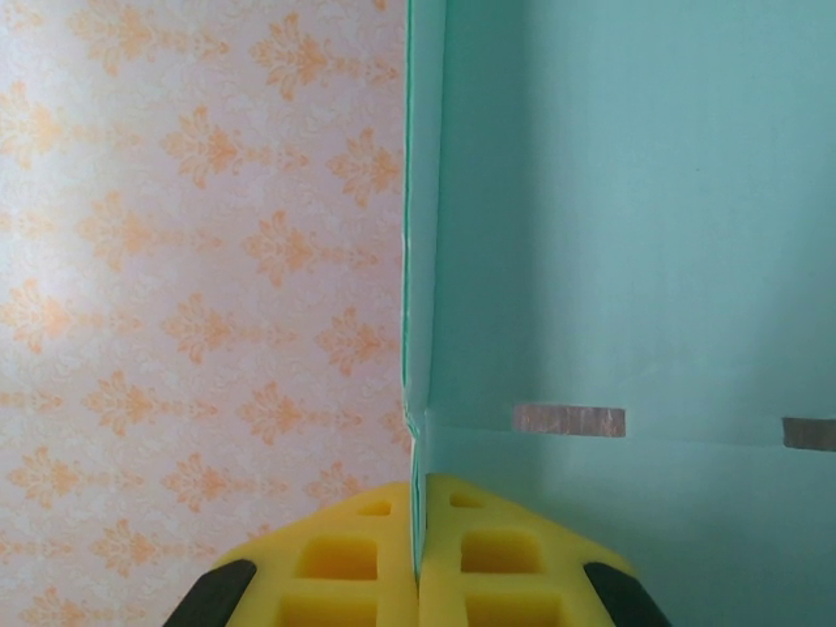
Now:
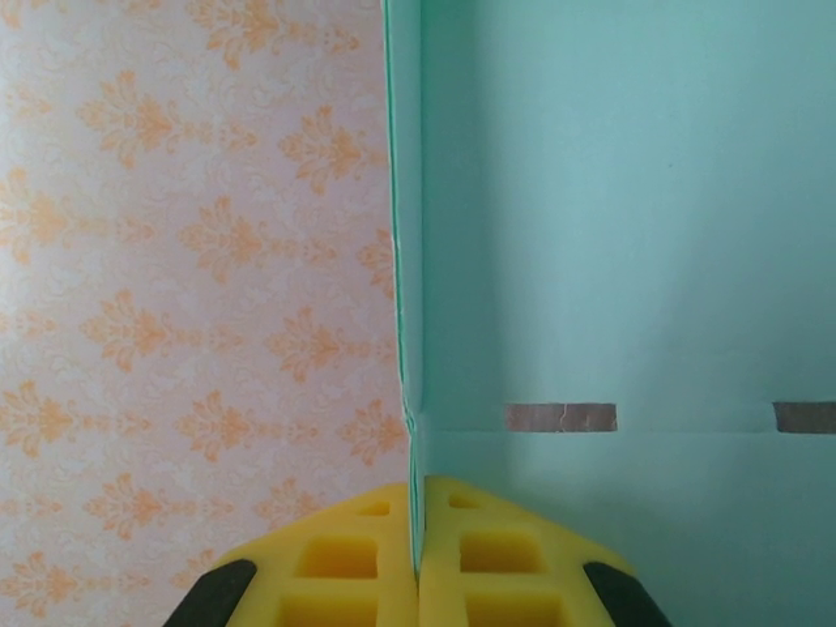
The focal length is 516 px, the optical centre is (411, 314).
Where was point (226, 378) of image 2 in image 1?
[282, 370]
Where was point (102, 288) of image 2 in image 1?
[178, 291]
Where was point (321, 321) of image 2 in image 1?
[365, 320]
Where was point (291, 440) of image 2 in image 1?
[338, 428]
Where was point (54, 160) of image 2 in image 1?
[141, 183]
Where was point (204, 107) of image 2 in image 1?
[264, 134]
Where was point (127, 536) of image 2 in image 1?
[196, 509]
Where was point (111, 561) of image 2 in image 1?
[183, 530]
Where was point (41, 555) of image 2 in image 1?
[126, 522]
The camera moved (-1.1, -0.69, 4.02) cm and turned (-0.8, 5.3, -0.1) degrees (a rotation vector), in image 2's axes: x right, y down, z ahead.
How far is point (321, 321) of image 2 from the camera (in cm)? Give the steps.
Match in image 1: (365, 320)
Lens distortion: small
With the camera's turn undone = (365, 320) rotated by (0.8, -5.3, 0.1) degrees = (316, 313)
Disparity in y = 313 − 321 = -8 px, too small to triangulate
Estimated depth ≈ 38.8 cm
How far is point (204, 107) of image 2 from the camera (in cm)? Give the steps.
Match in image 1: (264, 134)
Lens distortion: small
With the camera's turn undone = (264, 134) rotated by (0.8, -5.3, 0.1) degrees = (210, 120)
Disparity in y = 120 − 107 = 13 px
Pixels from centre = 120 − 314 = -194 px
Depth = (focal length × move down − pixels from centre × move ahead) ÷ disparity = (516 × (-0.69) − (-194) × 4.02) ÷ 13 = (-356.04 − (-779.88)) ÷ 13 = 423.84 ÷ 13 = 32.6 cm
